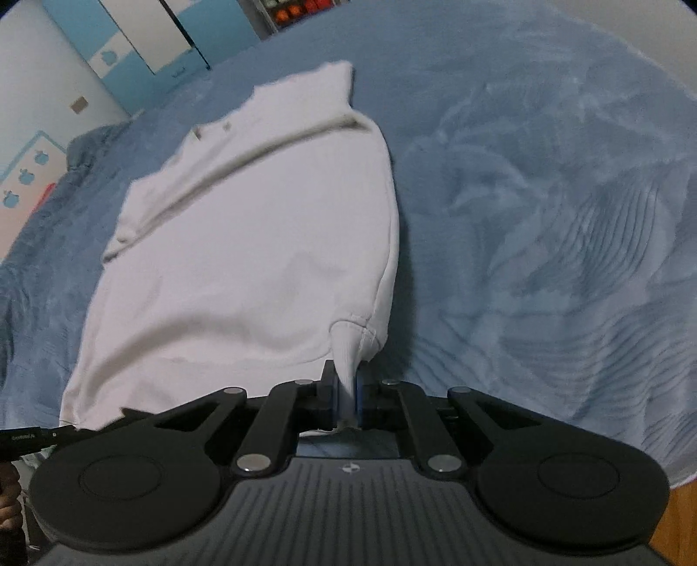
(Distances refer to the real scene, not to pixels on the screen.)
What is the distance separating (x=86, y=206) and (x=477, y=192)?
3.645 feet

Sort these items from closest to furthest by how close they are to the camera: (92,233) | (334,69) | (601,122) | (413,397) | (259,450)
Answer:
(259,450) → (413,397) → (601,122) → (334,69) → (92,233)

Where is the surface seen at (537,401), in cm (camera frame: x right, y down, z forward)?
(10.6, 5.7, 15.4)

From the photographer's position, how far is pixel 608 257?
165mm

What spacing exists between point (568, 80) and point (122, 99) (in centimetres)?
274.5

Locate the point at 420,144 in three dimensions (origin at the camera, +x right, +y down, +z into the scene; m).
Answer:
(0.071, -0.151, 0.288)

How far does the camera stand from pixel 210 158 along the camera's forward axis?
43.2 cm

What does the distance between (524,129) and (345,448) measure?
30.2cm

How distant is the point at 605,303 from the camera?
0.511 ft

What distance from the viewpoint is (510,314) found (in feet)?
0.600

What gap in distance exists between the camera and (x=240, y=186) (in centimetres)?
35.7

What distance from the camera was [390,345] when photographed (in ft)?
0.678

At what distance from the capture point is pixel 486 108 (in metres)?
0.273

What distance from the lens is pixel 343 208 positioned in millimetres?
266

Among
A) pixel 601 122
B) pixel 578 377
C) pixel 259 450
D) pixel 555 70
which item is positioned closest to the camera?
pixel 259 450

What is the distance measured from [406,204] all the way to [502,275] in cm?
10.2

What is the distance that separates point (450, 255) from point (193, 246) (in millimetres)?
272

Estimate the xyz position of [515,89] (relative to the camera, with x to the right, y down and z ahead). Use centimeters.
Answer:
(18.5, -23.2, 26.9)

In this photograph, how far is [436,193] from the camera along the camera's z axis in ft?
0.823

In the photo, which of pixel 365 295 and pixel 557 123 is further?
pixel 557 123

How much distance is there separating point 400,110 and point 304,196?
0.156 meters

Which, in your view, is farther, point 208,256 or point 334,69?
point 334,69
